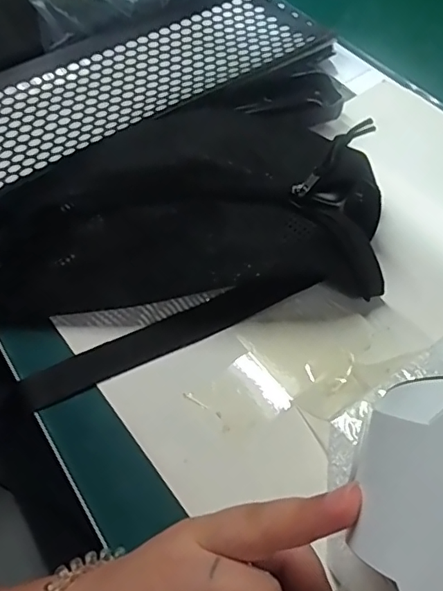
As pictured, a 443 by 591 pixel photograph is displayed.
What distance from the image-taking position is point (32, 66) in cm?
48.6

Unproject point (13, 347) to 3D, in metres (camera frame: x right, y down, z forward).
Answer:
(-0.137, 0.034, 0.373)

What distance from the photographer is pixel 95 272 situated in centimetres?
37.1

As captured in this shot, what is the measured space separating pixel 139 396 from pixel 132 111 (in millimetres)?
240

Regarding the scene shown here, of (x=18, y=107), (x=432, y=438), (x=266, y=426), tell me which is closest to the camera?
(x=432, y=438)

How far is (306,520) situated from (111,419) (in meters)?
0.174

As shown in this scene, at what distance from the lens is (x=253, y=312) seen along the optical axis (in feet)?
1.156

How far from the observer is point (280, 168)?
34.4 cm

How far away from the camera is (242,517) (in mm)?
203

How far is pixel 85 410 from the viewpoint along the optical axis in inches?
13.23

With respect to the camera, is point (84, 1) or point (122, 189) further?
point (84, 1)

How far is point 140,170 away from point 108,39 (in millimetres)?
214

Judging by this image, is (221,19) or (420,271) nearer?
(420,271)

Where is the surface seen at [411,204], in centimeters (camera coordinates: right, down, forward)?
(13.3, -6.4, 36.0)

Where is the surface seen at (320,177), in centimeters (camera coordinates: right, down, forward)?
(6.4, -7.5, 33.4)

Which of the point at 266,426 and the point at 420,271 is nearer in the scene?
the point at 266,426

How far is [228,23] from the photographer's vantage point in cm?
49.5

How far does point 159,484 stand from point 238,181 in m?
0.189

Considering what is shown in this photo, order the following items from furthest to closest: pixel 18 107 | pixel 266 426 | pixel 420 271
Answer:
pixel 18 107, pixel 420 271, pixel 266 426

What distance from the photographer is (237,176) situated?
0.343m

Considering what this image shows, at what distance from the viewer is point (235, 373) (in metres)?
0.330

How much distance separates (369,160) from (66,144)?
0.235m

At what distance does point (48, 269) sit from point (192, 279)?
97mm
